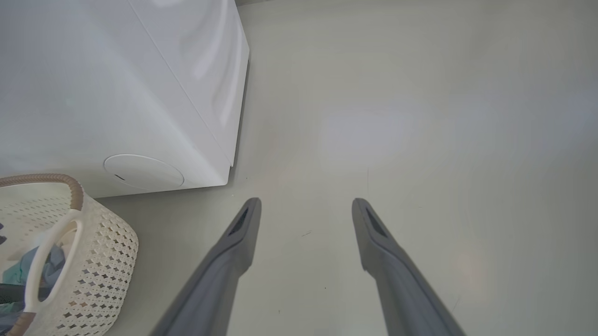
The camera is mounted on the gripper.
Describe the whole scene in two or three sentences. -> A wrist camera looks down at a plain grey floor, with two dark gripper fingers reaching in from the bottom. A white appliance that looks like a washing machine stands at the upper left. Below it, at the left edge, is a perforated laundry basket with some cloth inside.
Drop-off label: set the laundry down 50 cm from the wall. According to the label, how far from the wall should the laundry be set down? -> 50 cm from the wall
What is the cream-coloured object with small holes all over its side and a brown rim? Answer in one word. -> Basket
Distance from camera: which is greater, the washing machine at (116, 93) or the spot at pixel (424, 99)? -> the spot at pixel (424, 99)
